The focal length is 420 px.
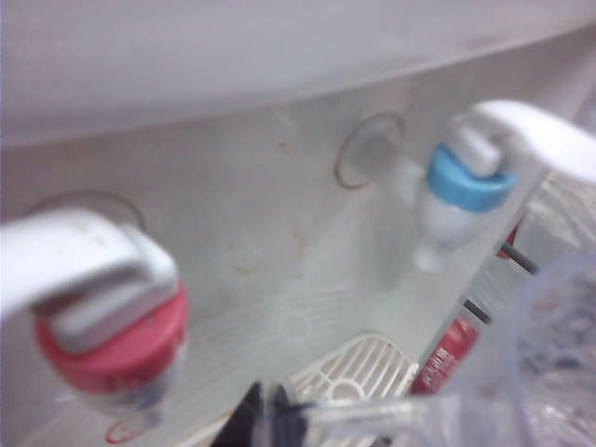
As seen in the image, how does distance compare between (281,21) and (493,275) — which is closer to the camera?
(281,21)

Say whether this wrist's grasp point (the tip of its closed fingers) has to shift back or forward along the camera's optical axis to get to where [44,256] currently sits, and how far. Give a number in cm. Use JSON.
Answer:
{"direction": "back", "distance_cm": 3.5}

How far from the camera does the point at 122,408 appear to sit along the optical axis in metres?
0.080

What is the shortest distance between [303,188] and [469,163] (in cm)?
5.7

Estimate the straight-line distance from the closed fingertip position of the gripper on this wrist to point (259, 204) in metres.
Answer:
0.065

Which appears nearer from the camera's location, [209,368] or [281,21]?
[281,21]

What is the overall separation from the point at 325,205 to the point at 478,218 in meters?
0.060

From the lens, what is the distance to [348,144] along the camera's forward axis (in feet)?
0.491

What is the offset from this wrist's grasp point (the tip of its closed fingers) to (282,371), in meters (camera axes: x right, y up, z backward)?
(-0.004, -0.048, -0.153)

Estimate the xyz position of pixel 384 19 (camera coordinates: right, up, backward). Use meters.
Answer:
(0.014, 0.036, -0.074)

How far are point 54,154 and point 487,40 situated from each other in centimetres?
9.9

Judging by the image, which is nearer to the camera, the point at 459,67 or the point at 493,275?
the point at 459,67

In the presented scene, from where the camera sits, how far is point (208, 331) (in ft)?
0.570

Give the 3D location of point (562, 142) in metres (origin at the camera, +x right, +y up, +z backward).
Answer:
(0.056, 0.018, -0.094)

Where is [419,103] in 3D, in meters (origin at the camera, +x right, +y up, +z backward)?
(0.043, 0.046, -0.161)

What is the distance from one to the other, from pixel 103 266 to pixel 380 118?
113 mm

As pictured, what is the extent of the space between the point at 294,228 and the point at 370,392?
5.99 inches

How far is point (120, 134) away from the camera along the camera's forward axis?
0.098 m

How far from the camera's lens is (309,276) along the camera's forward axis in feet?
0.637

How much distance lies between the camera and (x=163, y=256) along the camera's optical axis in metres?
0.073

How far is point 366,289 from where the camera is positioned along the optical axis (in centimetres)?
24.2

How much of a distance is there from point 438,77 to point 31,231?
14.2 cm

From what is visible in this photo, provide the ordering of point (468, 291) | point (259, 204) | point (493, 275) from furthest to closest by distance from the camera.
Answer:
point (493, 275) → point (468, 291) → point (259, 204)

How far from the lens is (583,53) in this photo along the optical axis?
0.144 metres

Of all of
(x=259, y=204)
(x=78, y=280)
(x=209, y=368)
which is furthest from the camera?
(x=209, y=368)

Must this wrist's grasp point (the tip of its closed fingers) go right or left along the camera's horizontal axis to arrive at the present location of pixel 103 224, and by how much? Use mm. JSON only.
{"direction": "left", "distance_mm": 23}

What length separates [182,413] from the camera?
0.684ft
